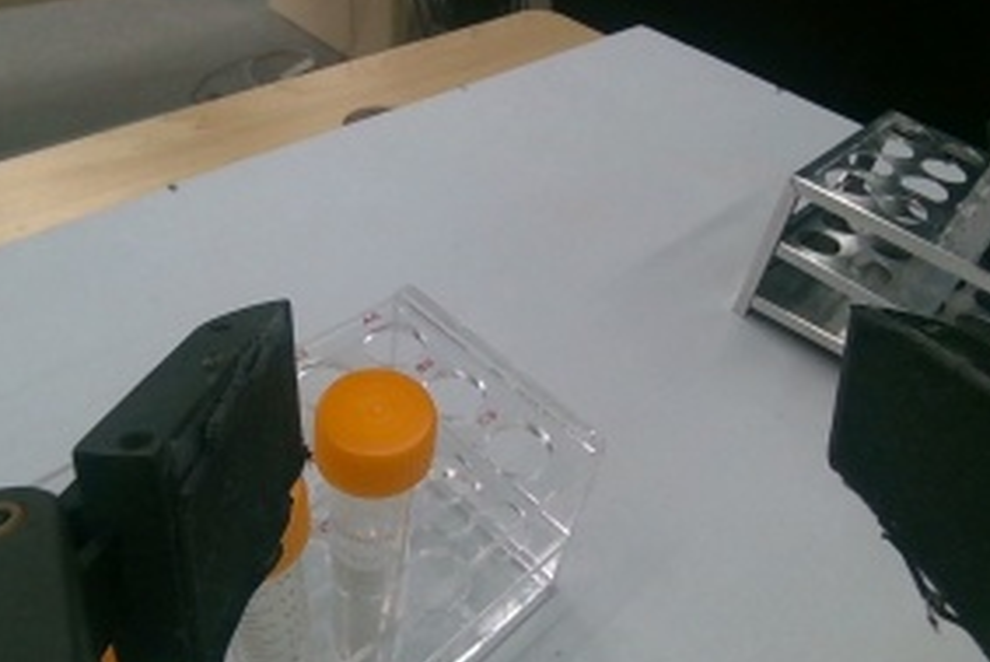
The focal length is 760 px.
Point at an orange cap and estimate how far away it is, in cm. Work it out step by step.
Position in the image: (379, 415)
Edges: (376, 369), (376, 495)
Size in pixels = 495 − 369 = 126 px
Physical size ≈ 2.2 cm
Distance from the camera = focal length × physical size / size in pixels = 760 × 2.2 / 126 = 13.3 cm
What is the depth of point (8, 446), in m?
0.26
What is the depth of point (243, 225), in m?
0.36
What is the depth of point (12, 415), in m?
0.27
